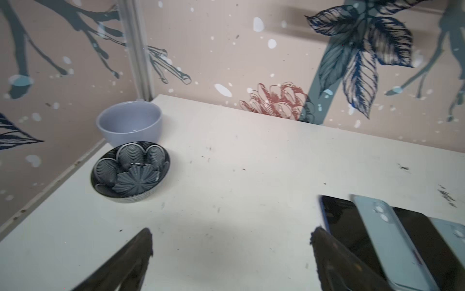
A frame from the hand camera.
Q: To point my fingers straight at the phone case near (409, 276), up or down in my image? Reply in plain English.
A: Pointing the TCP at the phone case near (409, 276) means moving it in the image down.
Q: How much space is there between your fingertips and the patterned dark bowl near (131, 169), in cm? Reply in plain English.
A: The Euclidean distance from the gripper fingertips to the patterned dark bowl is 28.0 centimeters.
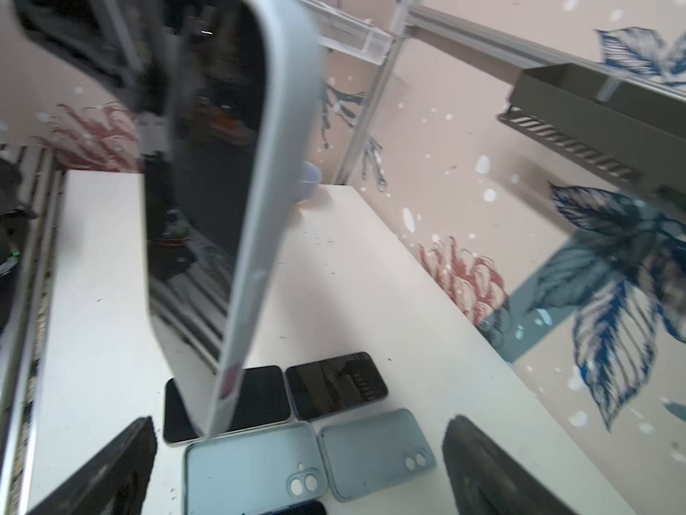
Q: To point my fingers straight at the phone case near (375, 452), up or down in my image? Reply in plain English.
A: Pointing the TCP at the phone case near (375, 452) means moving it in the image down.
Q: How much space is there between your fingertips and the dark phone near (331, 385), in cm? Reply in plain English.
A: The Euclidean distance from the gripper fingertips to the dark phone near (331, 385) is 34.4 centimeters.
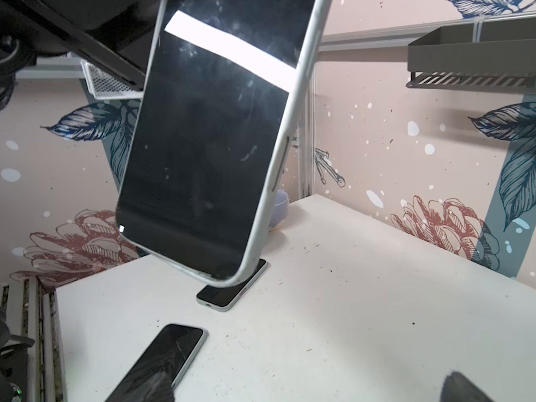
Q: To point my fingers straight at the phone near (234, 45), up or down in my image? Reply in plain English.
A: Pointing the TCP at the phone near (234, 45) means moving it in the image up.
